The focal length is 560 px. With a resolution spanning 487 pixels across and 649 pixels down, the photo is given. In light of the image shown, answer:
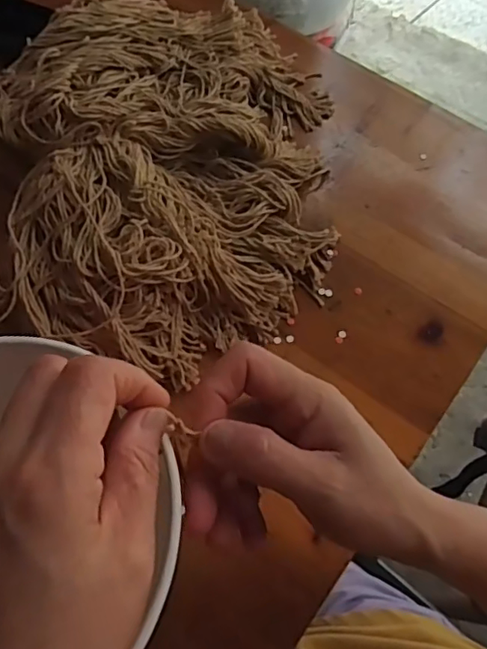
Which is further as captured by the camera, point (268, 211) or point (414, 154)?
point (414, 154)

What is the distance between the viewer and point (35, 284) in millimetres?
359

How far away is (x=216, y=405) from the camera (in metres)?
0.24

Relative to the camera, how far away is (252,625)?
33.3 centimetres

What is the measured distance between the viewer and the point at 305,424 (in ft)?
0.81

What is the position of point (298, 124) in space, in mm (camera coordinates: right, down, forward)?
(46, -168, 461)

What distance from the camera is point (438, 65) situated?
53.16 inches

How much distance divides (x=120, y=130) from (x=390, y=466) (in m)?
0.29

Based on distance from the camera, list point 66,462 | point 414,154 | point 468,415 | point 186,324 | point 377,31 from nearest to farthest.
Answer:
1. point 66,462
2. point 186,324
3. point 414,154
4. point 468,415
5. point 377,31

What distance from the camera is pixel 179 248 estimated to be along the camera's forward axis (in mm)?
355

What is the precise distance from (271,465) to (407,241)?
256 millimetres

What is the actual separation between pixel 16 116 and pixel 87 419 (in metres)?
0.28

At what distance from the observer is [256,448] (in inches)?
9.08

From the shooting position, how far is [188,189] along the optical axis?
1.320 feet

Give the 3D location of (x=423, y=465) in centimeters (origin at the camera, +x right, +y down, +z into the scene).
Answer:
(33.2, 25.9, 105.0)

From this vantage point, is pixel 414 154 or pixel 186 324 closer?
pixel 186 324

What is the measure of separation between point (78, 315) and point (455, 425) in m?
0.89

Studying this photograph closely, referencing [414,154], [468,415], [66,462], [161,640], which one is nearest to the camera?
[66,462]

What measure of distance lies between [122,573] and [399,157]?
383mm

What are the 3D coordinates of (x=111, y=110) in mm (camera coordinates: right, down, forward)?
(-91, -147, 381)

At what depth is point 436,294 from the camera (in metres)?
0.41

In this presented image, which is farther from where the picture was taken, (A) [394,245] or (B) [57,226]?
(A) [394,245]
